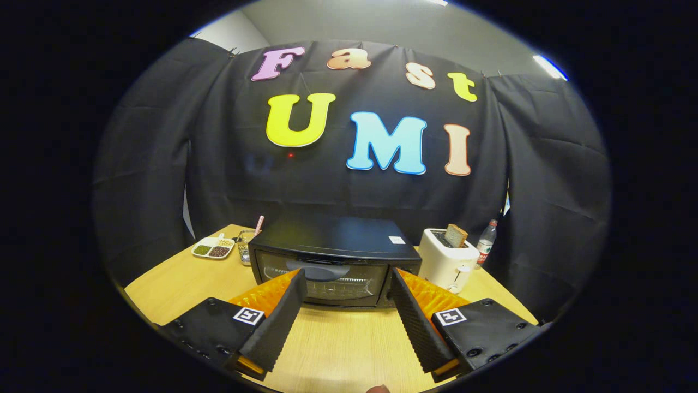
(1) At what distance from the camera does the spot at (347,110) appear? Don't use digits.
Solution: twenty-eight inches
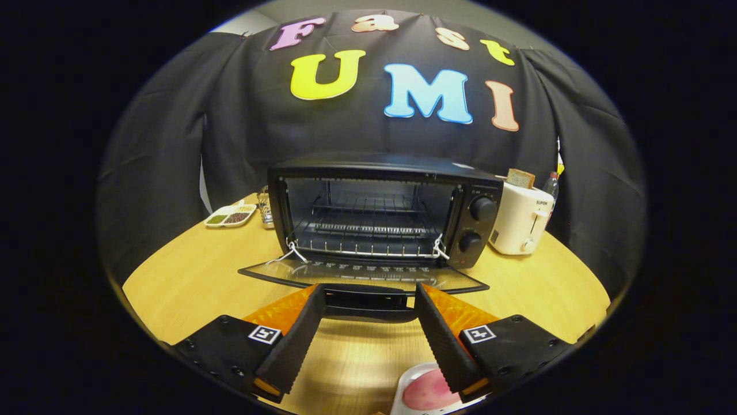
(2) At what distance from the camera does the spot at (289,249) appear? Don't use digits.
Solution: ten inches
